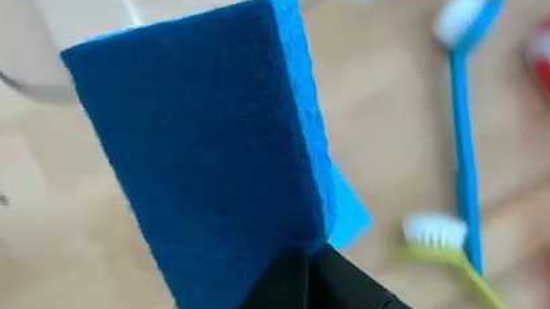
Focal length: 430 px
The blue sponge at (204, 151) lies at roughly 0.10 m from the camera.
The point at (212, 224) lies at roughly 0.10 m from the camera.
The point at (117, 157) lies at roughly 0.10 m from the camera.
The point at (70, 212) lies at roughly 0.27 m from the camera.
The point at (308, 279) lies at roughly 0.08 m from the camera.
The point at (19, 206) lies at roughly 0.27 m from the camera.
